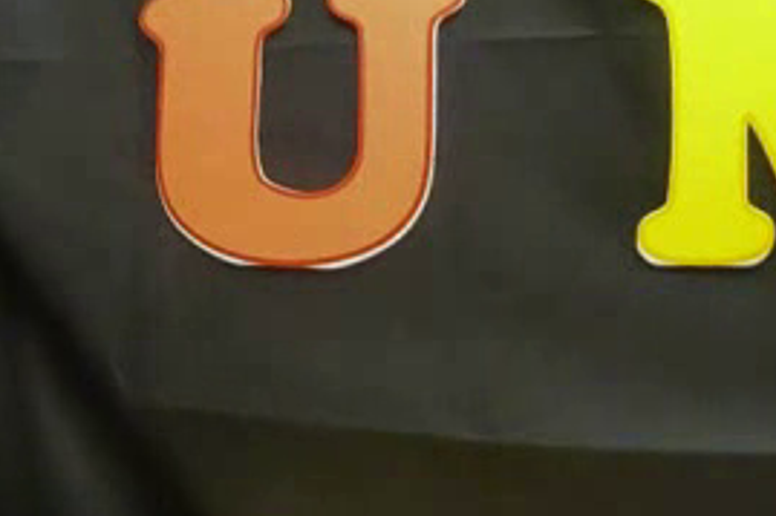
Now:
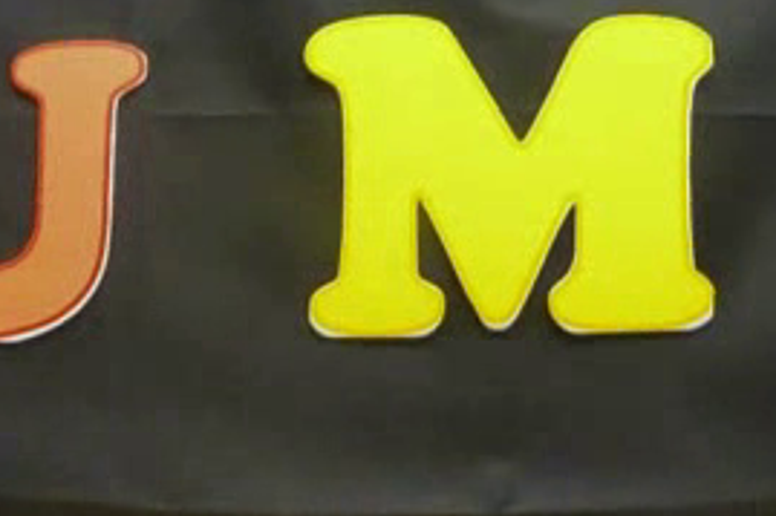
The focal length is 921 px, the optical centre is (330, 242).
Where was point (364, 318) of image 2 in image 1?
[693, 246]
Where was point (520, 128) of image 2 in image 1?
out of view
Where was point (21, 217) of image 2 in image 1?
[343, 144]
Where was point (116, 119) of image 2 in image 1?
[437, 44]
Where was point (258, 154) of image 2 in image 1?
[584, 76]
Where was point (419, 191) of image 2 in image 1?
[749, 115]
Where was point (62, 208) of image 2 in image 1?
[384, 135]
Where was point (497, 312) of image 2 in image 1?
out of view
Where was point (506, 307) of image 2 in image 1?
out of view
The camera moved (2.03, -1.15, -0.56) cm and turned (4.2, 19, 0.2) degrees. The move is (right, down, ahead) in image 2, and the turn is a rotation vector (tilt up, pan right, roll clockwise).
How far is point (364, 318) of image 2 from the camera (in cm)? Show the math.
In image 1: (693, 246)
Lens distortion: too large to triangulate
Estimated depth ~ 73.3 cm
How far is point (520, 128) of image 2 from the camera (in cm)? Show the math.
In image 1: out of view, so can't triangulate
Estimated depth ~ 73.6 cm
